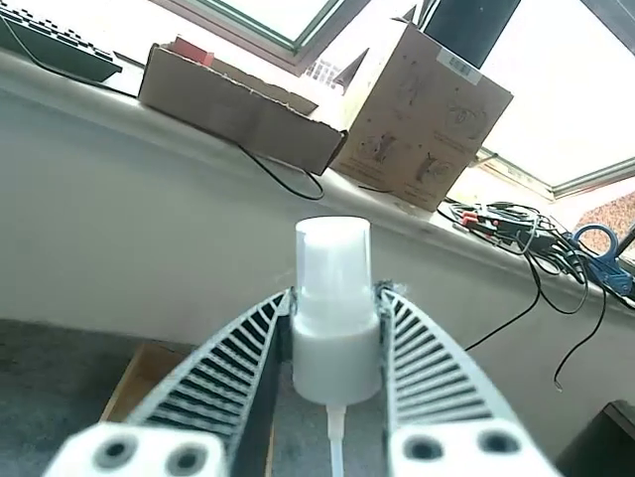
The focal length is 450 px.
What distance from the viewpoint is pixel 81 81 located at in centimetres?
37.0

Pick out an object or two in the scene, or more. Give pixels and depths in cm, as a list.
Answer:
- white wall [120, 199]: 44.5 cm

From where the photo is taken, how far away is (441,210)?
67.2 centimetres

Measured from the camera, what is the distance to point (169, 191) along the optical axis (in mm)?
458

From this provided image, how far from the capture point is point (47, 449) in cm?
37.4

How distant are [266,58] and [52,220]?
23.31 inches

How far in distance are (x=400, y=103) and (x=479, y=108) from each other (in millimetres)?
111

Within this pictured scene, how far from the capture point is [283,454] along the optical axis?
48.2 centimetres

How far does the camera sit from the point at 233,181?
1.563ft

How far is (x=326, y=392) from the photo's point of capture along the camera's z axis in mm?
122

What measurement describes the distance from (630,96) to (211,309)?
3.461 feet

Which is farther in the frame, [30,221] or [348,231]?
[30,221]

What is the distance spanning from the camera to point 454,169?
1.960 ft

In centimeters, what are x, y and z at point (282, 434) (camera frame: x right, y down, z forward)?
(-3.9, 21.8, 50.5)

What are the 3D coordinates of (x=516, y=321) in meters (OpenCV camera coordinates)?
(0.346, 0.141, 0.780)

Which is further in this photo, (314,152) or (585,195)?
(585,195)

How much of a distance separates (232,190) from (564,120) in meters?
0.97

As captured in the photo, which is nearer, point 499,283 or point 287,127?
point 287,127
